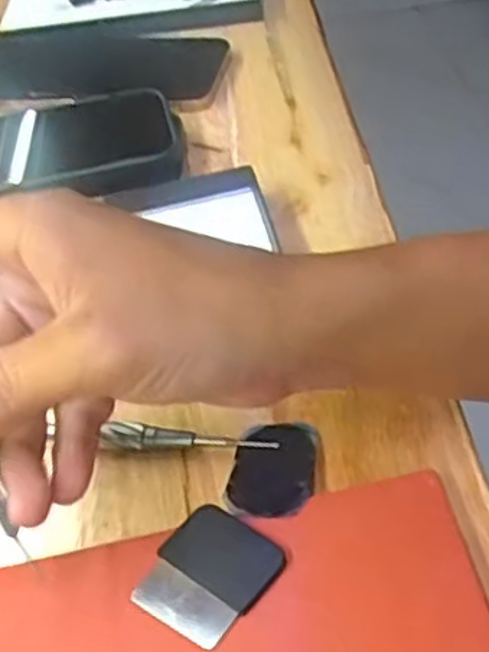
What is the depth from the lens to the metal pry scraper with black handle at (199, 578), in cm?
28.5
